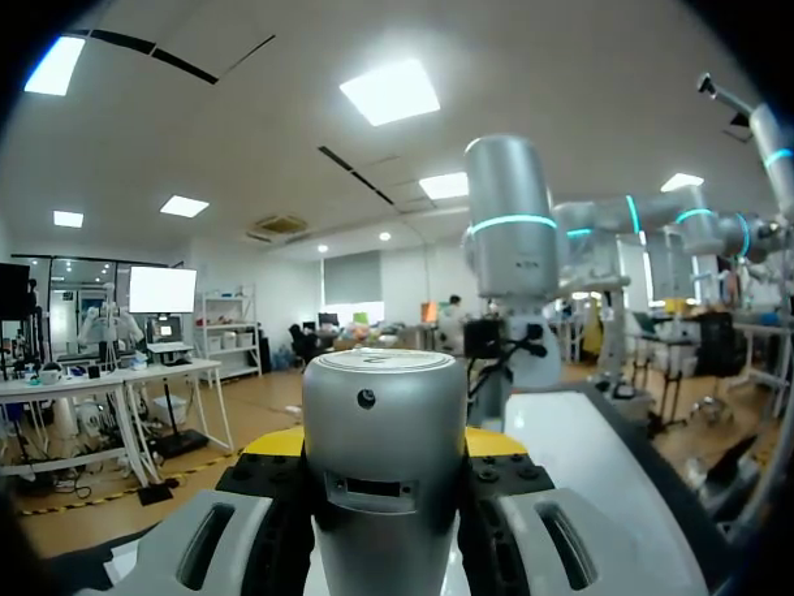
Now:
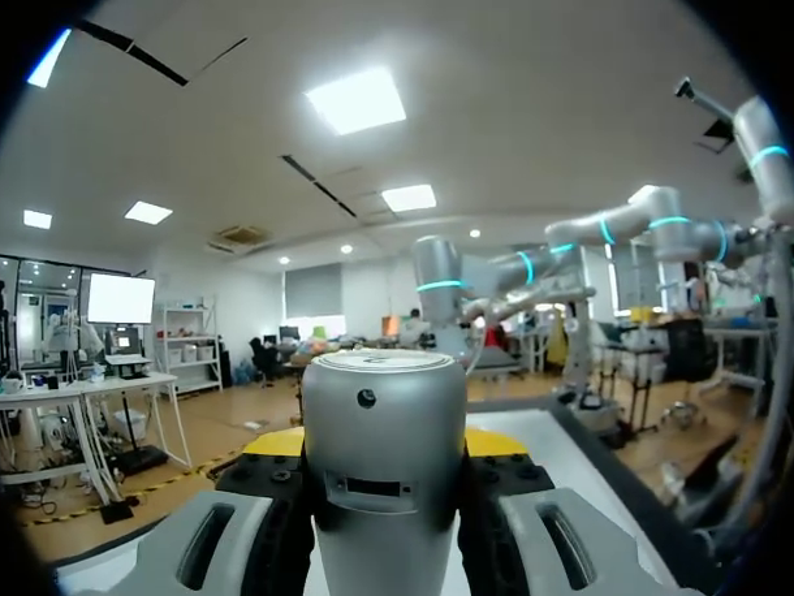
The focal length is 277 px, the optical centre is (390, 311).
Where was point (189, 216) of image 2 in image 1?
[225, 207]
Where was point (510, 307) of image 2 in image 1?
[548, 295]
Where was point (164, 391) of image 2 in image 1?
[204, 377]
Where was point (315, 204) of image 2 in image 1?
[353, 193]
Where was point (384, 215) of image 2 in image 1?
[422, 202]
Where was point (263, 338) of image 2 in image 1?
[302, 325]
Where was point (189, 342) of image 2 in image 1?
[228, 330]
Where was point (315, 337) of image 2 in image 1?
[357, 323]
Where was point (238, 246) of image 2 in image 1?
[276, 236]
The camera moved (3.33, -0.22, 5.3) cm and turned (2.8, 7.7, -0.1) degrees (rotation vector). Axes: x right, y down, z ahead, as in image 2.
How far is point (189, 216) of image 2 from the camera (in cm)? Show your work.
In image 1: (225, 207)
Lens distortion: too large to triangulate
Depth by eye ≈ 287.3 cm
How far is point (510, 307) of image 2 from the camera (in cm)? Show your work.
In image 1: (548, 295)
Lens distortion: too large to triangulate
Depth by eye ≈ 160.4 cm
